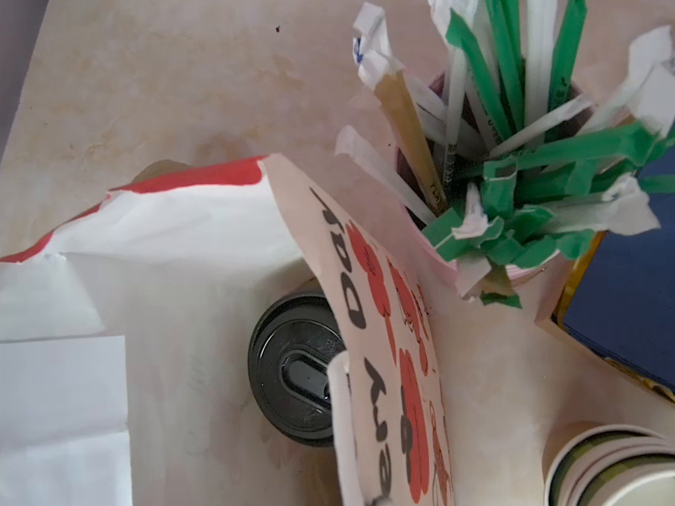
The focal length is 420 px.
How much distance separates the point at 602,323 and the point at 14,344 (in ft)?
1.016

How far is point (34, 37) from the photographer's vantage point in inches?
24.26

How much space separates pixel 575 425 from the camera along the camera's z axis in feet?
0.982

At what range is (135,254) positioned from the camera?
0.610 ft

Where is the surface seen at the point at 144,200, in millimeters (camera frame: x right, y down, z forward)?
(-64, -16, 148)

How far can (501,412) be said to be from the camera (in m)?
0.322

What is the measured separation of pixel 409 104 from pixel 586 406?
0.263m

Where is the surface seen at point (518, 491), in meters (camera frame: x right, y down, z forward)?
(0.142, 0.176, 0.308)

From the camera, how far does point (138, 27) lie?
0.517 metres

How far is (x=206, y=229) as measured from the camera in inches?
6.86

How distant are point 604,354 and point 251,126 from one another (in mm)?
368

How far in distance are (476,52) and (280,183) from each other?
0.118 m

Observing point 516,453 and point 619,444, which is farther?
point 516,453

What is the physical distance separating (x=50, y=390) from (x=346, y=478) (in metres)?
0.131

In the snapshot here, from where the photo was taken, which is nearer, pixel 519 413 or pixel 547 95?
pixel 547 95

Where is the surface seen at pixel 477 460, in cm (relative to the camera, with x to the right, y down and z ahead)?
(11.3, 15.7, 32.1)

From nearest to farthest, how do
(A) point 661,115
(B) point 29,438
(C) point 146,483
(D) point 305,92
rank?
(A) point 661,115 → (B) point 29,438 → (C) point 146,483 → (D) point 305,92

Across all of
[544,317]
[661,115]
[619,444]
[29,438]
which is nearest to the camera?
[661,115]

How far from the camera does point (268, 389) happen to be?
0.241 m

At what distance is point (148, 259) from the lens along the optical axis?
19.4cm

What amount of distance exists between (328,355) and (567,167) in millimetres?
148

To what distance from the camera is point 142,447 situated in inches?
7.04

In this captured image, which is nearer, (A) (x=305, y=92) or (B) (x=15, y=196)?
(A) (x=305, y=92)
